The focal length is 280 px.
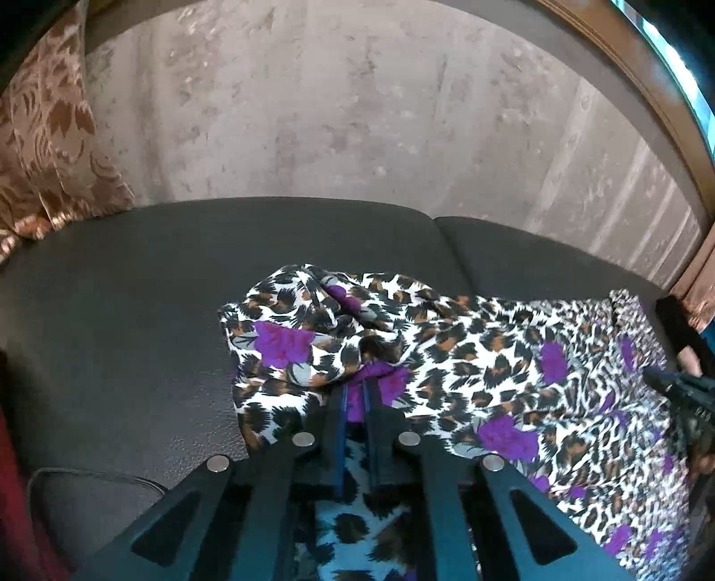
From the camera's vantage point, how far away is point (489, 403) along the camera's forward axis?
0.156m

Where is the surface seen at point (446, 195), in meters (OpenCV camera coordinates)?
(0.109, -0.128, 0.289)

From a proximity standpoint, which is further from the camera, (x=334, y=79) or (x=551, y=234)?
(x=551, y=234)

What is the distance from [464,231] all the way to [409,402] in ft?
0.725

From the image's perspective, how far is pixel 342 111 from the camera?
21.9 cm

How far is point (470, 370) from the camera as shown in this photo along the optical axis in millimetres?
165

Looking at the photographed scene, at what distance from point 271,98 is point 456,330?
0.267 m

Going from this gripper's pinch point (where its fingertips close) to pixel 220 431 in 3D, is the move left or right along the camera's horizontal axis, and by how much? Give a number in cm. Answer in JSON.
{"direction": "left", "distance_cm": 7.8}

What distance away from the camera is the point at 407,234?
0.887ft

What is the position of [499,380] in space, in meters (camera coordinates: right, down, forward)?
(0.101, 0.052, 0.164)

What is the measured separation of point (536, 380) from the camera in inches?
6.67

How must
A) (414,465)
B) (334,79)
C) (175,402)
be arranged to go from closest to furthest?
(414,465) < (175,402) < (334,79)

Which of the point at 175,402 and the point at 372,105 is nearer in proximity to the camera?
the point at 175,402

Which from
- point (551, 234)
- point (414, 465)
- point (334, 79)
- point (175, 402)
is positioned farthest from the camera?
point (551, 234)

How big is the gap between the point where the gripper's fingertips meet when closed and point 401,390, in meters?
0.038

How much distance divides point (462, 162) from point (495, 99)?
0.087 m

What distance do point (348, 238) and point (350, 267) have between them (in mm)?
41

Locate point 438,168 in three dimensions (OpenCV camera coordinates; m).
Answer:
(0.094, -0.150, 0.264)

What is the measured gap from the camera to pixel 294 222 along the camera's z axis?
26.2 cm

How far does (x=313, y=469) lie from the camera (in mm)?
75

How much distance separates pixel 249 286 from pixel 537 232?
0.369m

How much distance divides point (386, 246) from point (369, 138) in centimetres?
11.6

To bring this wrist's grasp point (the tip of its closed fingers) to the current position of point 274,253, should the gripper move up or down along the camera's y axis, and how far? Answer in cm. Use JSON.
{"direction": "up", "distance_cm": 8.0}

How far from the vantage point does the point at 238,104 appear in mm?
200

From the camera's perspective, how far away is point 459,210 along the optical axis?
0.988ft

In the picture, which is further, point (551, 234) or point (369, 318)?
point (551, 234)

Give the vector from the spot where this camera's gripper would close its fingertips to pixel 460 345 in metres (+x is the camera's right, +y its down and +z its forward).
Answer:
(0.073, -0.008, 0.044)
